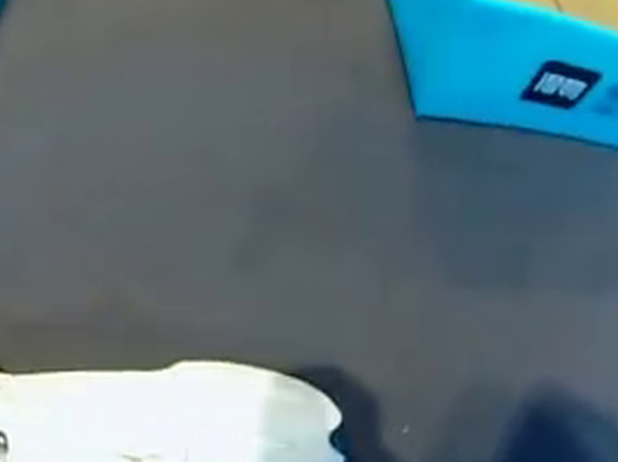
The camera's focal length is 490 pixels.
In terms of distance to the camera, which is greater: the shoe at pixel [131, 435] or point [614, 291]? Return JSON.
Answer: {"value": "point [614, 291]"}
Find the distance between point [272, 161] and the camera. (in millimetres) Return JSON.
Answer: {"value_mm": 370}
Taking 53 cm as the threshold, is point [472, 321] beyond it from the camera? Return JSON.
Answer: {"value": false}
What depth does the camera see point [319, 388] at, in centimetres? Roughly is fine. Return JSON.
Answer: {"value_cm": 31}
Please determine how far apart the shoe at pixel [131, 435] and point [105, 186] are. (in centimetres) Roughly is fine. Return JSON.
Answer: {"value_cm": 20}
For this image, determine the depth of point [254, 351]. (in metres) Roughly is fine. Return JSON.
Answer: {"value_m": 0.32}
